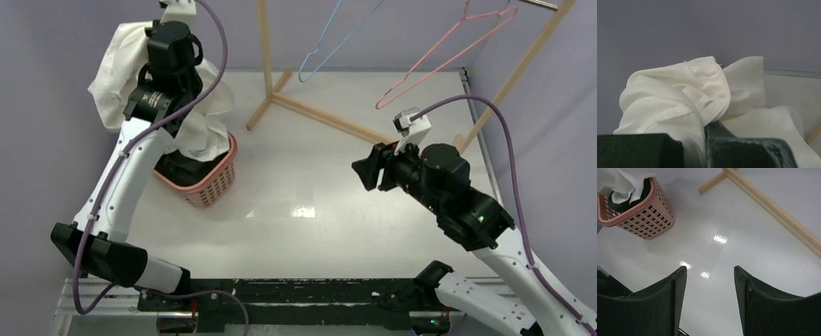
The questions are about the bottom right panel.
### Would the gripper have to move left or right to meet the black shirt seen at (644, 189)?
left

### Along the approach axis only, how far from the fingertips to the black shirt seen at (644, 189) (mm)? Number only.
317

